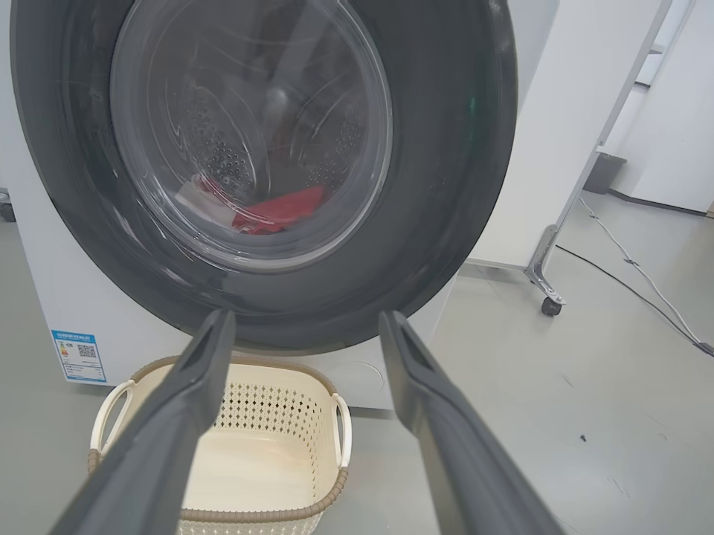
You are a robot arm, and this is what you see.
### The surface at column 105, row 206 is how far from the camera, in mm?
Around 393 millimeters

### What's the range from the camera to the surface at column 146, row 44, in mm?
Around 363 millimeters

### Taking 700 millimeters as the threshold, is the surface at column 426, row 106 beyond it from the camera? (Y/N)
N

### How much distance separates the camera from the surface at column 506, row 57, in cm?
Around 30.9 centimeters

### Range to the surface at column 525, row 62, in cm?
Around 40.2 centimeters

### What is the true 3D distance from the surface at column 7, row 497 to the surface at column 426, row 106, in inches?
Around 27.9 inches

